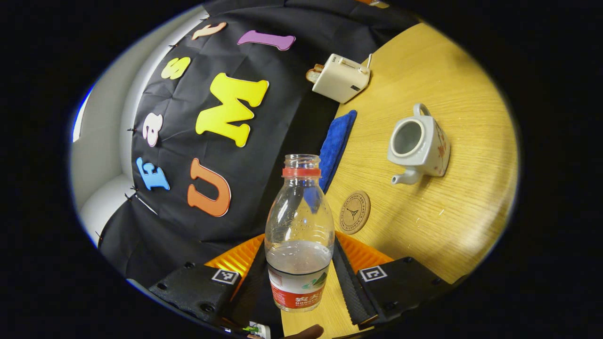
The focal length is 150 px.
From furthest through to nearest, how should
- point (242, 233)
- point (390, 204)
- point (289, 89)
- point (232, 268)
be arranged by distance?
point (242, 233), point (289, 89), point (390, 204), point (232, 268)

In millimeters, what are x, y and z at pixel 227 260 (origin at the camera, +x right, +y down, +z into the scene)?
(-49, 68, 74)

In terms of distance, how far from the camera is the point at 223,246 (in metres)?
0.660

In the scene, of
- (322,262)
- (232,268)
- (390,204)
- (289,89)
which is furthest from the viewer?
(289,89)

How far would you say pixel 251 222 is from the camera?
2.162 feet

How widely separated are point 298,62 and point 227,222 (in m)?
0.939

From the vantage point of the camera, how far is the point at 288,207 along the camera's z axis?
97mm

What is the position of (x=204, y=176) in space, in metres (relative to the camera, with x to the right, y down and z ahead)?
(-0.469, 0.028, 0.618)

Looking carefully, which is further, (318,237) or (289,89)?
(289,89)

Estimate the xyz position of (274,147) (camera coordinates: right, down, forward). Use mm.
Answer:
(-108, -110, 598)

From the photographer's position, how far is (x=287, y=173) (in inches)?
4.09

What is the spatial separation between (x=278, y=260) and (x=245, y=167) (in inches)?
22.78

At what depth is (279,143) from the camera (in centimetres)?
59.4

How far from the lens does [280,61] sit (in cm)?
49.7

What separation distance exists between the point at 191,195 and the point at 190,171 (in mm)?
145

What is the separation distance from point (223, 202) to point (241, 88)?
60.4cm

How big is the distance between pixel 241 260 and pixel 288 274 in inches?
1.41

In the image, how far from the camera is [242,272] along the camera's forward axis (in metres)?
0.064

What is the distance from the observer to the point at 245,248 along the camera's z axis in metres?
0.096

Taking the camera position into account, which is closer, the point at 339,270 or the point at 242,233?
the point at 339,270

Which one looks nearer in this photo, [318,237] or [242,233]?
[318,237]

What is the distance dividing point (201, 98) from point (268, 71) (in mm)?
355

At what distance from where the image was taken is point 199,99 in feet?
1.728
